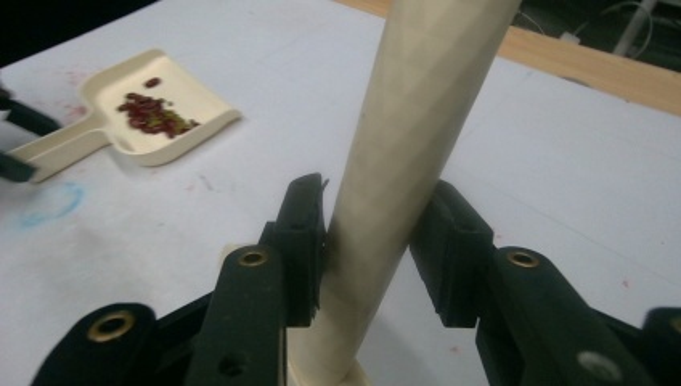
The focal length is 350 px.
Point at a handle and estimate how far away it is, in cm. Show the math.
Pixel: (63, 148)
Edges: (52, 134), (68, 165)
Apparent span = sqrt((68 - 52)**2 + (165 - 134)**2) = 35 px
Real span ~ 3.1 cm
Distance from the camera = focal length * real span / apparent span = 350 * 3.1 / 35 = 31.0 cm
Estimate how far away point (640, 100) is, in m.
0.314
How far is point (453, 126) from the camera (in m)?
0.073
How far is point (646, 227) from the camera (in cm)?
22.0
